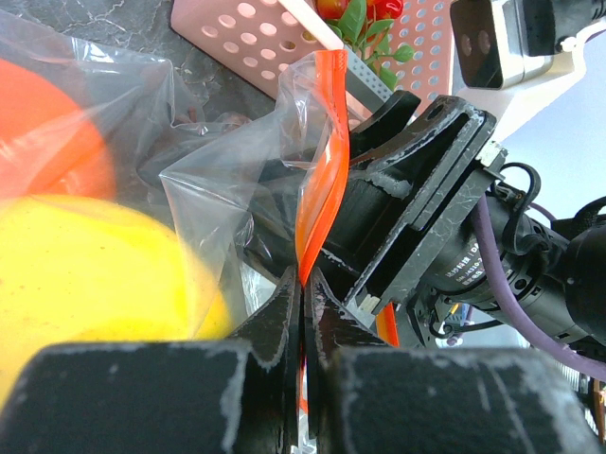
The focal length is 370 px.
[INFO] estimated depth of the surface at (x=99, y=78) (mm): 174
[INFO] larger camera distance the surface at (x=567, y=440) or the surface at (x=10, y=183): surface at (x=10, y=183)
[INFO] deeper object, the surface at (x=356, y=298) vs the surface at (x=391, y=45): surface at (x=391, y=45)
